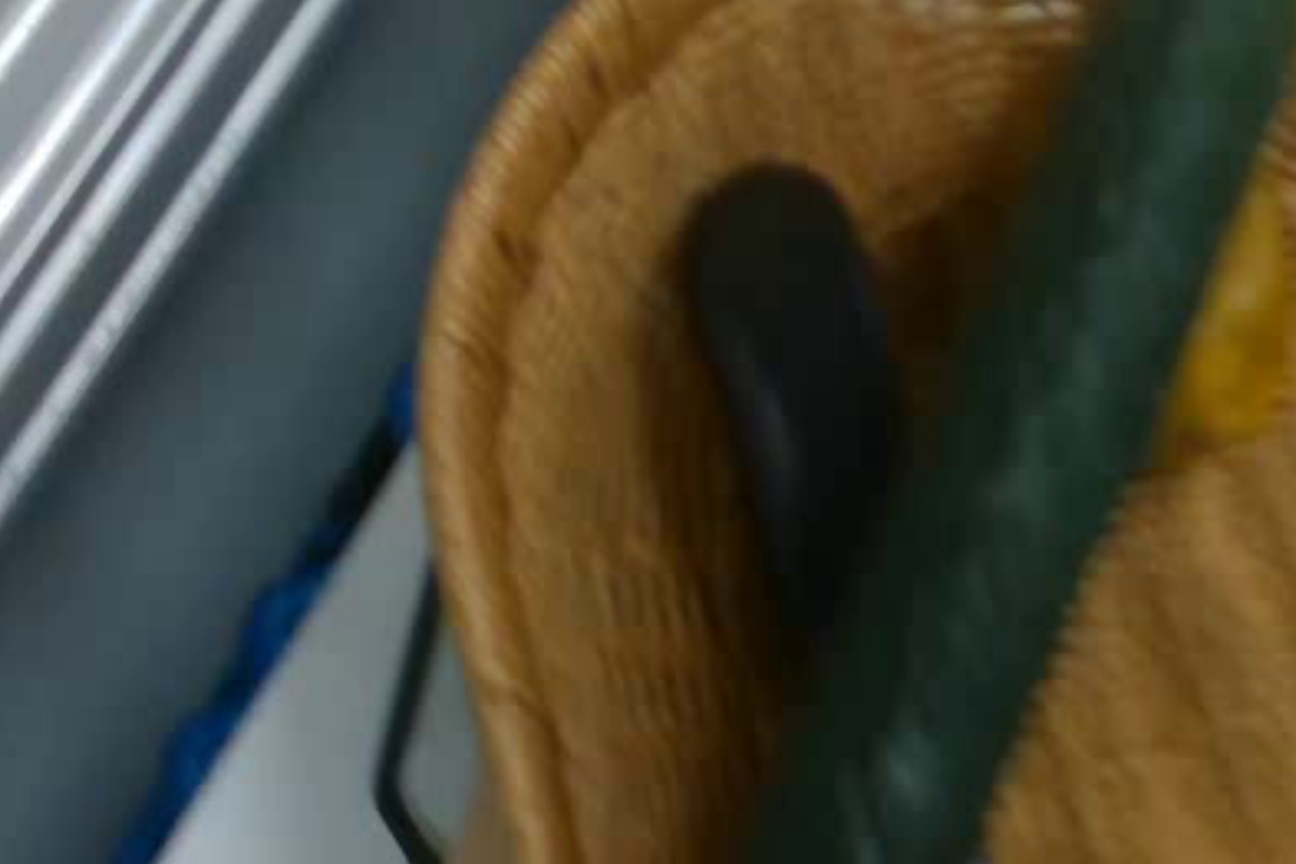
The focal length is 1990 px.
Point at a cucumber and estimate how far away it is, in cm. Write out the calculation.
Position in the image: (934, 664)
Opposite edges: (893, 501), (1080, 575)
Span in the image = √((1080 - 893)² + (575 - 501)²) = 201 px
Actual span ≈ 3.3 cm
Depth = focal length · actual span / span in the image = 1990 · 3.3 / 201 = 32.7 cm
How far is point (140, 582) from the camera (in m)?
0.678
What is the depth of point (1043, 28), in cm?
44.2
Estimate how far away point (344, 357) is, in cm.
72.5
